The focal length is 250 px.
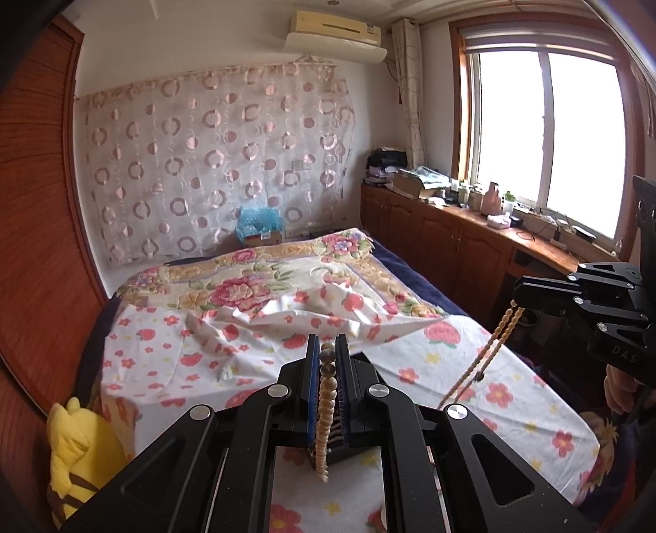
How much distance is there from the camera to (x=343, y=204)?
2.235 meters

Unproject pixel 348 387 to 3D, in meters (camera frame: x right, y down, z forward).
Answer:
(0.007, 0.037, 0.081)

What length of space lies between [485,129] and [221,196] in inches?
85.53

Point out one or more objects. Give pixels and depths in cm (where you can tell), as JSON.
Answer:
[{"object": "pearl necklace", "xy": [327, 404]}, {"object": "bed", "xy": [253, 311], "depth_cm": 93.4}]

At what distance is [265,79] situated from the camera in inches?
56.91

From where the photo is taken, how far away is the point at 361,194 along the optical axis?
7.467 feet

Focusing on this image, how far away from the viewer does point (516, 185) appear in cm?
136.7

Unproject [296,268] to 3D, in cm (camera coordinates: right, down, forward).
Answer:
(-15.6, -5.4, 125.5)

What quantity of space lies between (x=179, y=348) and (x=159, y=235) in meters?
1.374

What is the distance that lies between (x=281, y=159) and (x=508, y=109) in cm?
184.8

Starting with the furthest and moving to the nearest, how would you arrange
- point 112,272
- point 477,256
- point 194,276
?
point 112,272
point 477,256
point 194,276

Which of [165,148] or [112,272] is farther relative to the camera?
[112,272]

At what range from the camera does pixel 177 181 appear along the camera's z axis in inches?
61.08

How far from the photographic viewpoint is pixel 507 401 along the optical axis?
0.306 metres

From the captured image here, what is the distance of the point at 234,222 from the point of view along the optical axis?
1.931 metres

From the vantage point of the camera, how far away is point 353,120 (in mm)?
1879

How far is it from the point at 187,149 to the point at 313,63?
3.969ft

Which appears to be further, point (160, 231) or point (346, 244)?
point (160, 231)
